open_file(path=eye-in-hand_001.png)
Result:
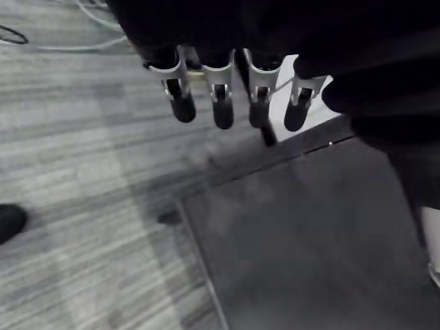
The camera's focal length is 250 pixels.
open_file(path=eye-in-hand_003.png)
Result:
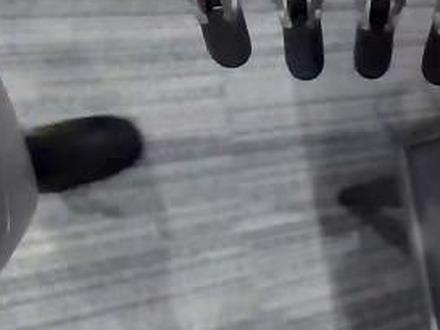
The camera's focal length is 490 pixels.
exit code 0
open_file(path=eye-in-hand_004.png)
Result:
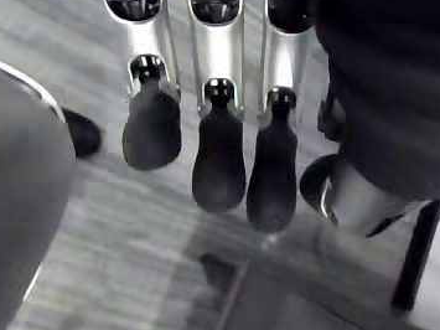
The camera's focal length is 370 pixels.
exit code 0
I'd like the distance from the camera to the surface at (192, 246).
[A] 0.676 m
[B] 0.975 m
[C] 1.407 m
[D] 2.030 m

A

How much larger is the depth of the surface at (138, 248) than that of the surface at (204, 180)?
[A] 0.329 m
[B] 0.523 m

B

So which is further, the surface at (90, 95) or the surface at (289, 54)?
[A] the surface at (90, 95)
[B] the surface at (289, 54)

A

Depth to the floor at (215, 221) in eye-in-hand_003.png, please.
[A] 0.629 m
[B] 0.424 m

A

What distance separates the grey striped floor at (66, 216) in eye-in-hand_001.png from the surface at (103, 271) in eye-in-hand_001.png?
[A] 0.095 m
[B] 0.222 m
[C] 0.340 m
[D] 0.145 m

D

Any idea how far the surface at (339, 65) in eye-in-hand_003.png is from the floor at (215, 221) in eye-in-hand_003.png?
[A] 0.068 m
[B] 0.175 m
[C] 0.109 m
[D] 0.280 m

D

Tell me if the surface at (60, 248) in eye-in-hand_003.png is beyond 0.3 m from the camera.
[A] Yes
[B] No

A

